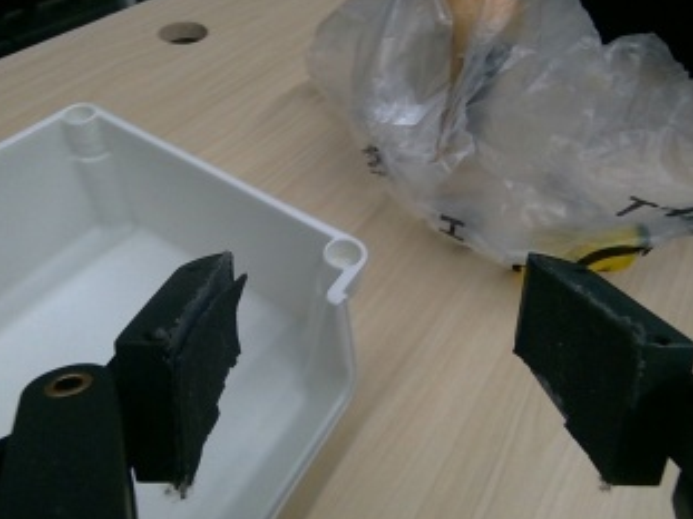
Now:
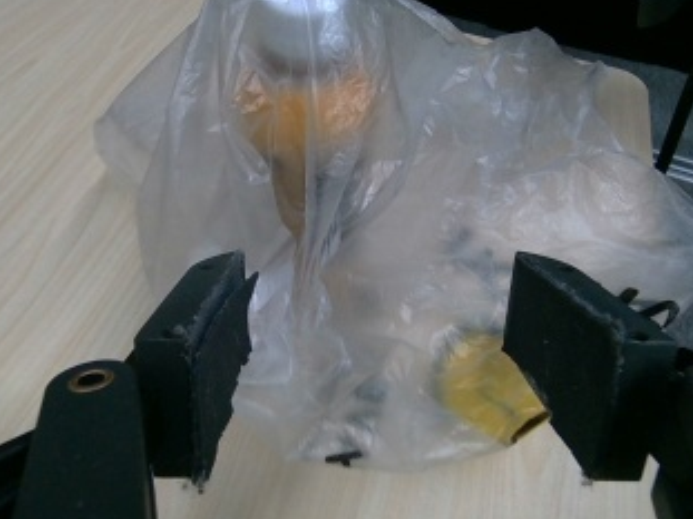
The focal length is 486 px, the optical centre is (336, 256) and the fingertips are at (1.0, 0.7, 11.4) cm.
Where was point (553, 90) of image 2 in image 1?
[661, 85]
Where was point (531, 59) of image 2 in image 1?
[645, 53]
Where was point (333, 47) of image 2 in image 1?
out of view
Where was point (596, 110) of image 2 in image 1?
out of view
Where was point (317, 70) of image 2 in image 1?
out of view
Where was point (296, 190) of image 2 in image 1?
[462, 44]
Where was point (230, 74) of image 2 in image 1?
out of view
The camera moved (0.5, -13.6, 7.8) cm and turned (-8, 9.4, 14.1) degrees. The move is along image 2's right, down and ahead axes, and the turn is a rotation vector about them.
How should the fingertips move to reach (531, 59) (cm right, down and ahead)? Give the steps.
In image 1: (645, 53)
Lens distortion: small
Without the rotation = (645, 53) rotated by (8, -9.4, -14.1) degrees = (498, -73)
Disparity in y = -73 − 59 = -132 px
Pixels from centre = -73 − 256 = -329 px
Depth = (focal length × move down − pixels from centre × move ahead) ÷ disparity = (486 × (-13.6) − (-329) × 7.8) ÷ (-132) = (-6609.6 − (-2566.2)) ÷ (-132) = -4043.4 ÷ (-132) = 30.6 cm
Right of the camera ≈ 12.4 cm
Down from the camera ≈ -12.6 cm
Offset = (right, down, depth) − fingertips = (12.4, -12.6, 30.6) − (1.0, 0.7, 11.4) = (11.4, -13.3, 19.2) cm
Would closing now pinch that exact spot? no
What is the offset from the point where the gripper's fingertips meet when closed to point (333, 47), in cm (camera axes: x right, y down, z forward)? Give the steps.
In image 1: out of view, so can't triangulate
Estimated depth ≈ 15.8 cm
Right of the camera = (x − centre x) × depth ÷ focal length = (333 − 336) × 15.8 ÷ 486 = -0.1 cm
Down from the camera = (y − centre y) × depth ÷ focal length = (47 − 256) × 15.8 ÷ 486 = -6.8 cm
Offset = (right, down, depth) − fingertips = (-0.1, -6.8, 15.8) − (1.0, 0.7, 11.4) = (-1.1, -7.5, 4.4) cm
Would closing now pinch that exact spot? no
